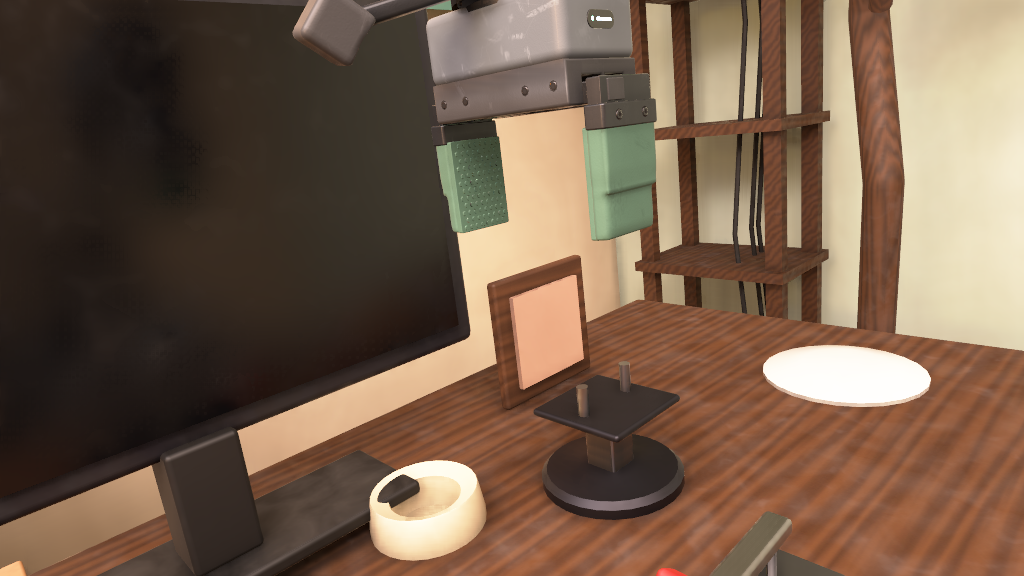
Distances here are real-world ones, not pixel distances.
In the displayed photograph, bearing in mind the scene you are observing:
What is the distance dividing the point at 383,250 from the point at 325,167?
99 mm

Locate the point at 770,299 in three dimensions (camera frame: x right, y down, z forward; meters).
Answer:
(0.621, 0.028, 1.512)

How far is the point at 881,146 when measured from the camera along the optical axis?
1.116 m

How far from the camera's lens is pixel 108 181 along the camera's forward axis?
0.463m

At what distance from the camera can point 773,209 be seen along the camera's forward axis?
4.764 ft

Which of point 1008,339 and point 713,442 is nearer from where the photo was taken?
point 713,442

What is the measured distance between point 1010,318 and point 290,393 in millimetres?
1604

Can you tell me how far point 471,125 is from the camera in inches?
14.36

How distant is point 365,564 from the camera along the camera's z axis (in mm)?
580

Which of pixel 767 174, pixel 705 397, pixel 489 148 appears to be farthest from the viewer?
pixel 767 174

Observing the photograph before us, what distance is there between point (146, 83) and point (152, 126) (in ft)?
0.103

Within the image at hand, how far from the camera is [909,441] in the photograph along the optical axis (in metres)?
0.675

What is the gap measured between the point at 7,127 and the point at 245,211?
164mm

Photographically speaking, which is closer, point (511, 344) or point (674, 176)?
point (511, 344)

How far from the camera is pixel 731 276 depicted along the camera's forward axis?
154.8 centimetres

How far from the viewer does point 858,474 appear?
2.060 ft

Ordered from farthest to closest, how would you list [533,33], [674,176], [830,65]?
[674,176] → [830,65] → [533,33]

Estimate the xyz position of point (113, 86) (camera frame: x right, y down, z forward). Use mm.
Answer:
(-290, -147, 459)

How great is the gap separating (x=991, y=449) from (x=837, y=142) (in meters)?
1.163

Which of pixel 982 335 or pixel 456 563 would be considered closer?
pixel 456 563

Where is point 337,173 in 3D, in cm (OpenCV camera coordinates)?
(-16.3, -10.7, 58.8)

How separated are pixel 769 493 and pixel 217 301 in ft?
1.767

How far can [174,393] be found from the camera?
508 mm
